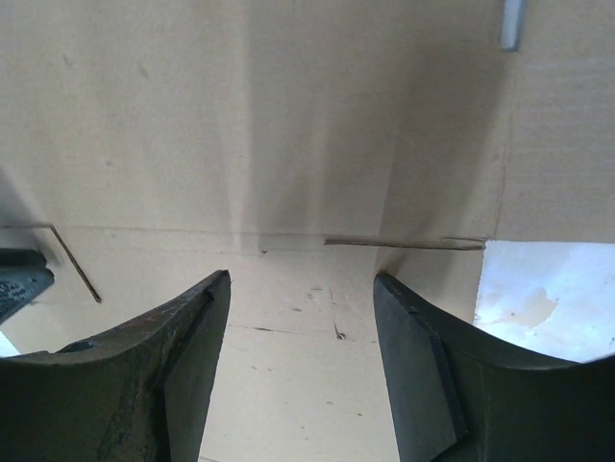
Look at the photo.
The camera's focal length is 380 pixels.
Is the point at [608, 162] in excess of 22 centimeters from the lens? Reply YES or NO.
NO
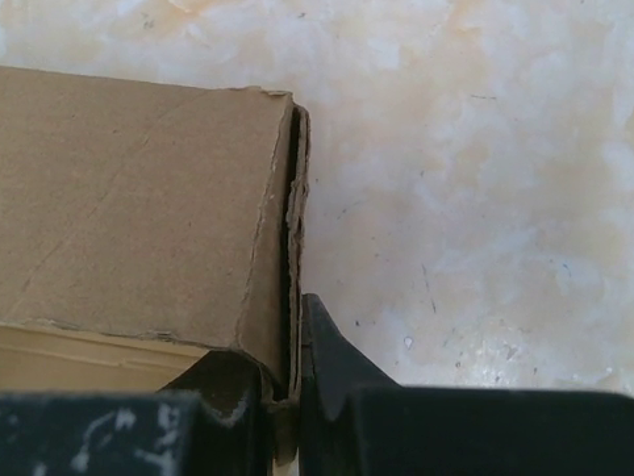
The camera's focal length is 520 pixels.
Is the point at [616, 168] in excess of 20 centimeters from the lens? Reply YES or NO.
YES
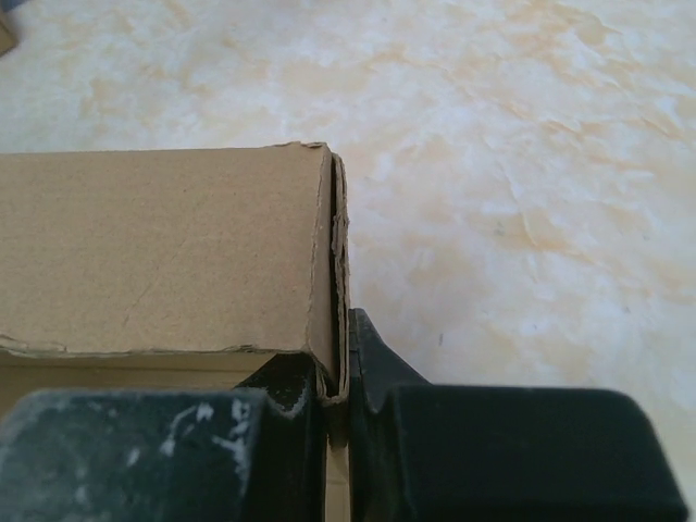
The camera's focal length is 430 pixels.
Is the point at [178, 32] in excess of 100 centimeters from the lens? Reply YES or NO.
NO
